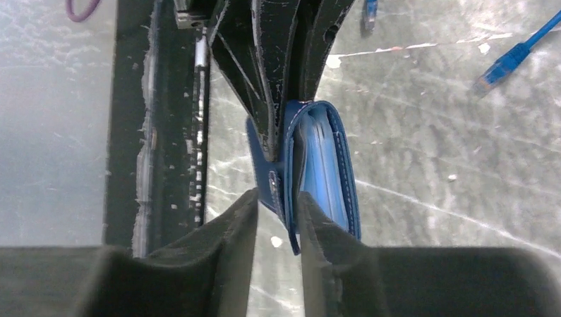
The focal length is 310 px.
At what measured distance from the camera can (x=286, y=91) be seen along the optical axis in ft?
0.526

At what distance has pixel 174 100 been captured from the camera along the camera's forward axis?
331mm

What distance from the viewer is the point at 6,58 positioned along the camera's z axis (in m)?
0.417

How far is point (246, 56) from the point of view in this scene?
167 mm

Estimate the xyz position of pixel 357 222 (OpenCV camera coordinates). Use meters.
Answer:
(0.038, 0.032, 0.150)

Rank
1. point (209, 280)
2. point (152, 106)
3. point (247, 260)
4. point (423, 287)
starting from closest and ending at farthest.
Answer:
point (423, 287) → point (209, 280) → point (247, 260) → point (152, 106)

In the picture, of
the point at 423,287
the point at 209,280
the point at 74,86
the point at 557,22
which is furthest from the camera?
the point at 74,86

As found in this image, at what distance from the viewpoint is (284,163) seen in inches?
6.88

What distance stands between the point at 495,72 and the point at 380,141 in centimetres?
10.3

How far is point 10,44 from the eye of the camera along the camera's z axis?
41.8cm

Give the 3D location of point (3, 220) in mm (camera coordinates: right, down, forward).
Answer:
(-341, 76, 383)

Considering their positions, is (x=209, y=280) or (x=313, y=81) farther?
(x=313, y=81)

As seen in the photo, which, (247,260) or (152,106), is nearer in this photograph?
(247,260)

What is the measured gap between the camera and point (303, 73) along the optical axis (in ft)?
0.510

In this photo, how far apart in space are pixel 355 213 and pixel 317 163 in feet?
0.101

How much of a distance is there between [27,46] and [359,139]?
0.444 metres

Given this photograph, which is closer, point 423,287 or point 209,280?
point 423,287

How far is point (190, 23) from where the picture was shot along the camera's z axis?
6.86 inches

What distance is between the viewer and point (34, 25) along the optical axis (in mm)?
409

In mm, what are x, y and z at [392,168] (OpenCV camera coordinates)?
(96, 9, 259)

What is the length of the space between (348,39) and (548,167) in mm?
193

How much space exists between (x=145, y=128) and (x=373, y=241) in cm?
25.9

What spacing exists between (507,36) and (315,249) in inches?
10.79
